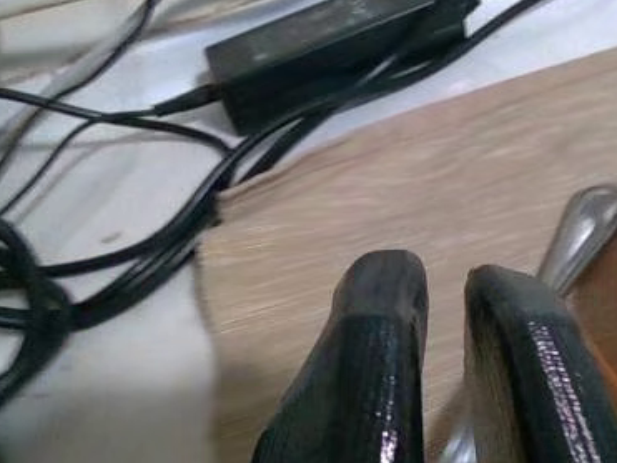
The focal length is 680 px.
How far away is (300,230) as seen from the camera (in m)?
0.259

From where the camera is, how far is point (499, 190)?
24.4cm

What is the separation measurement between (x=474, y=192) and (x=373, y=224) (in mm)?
40

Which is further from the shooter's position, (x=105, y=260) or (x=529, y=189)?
(x=105, y=260)

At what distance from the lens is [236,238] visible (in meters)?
0.264

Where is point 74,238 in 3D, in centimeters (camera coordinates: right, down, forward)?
(-10.4, 0.4, 31.7)

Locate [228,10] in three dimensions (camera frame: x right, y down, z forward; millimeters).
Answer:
(-43, -122, 380)

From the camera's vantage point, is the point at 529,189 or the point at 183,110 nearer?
the point at 529,189

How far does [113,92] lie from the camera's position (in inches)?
14.97

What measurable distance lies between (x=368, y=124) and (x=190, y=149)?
90mm

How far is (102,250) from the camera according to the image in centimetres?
30.3

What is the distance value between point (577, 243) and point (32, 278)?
0.644ft

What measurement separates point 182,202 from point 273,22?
4.63 inches

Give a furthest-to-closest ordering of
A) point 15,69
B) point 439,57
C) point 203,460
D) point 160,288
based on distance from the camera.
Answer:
point 15,69, point 439,57, point 160,288, point 203,460

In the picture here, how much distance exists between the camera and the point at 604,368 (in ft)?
0.228

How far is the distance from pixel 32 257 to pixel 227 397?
99 mm

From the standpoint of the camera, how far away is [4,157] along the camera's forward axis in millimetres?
389

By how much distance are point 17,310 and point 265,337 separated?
0.356 ft

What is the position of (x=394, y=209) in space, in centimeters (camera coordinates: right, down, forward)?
(3.3, -0.8, 25.4)

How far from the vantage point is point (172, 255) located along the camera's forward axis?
0.278 m

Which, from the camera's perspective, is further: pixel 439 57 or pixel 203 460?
pixel 439 57

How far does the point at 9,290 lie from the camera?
29.2 cm

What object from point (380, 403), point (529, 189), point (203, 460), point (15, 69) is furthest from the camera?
point (15, 69)
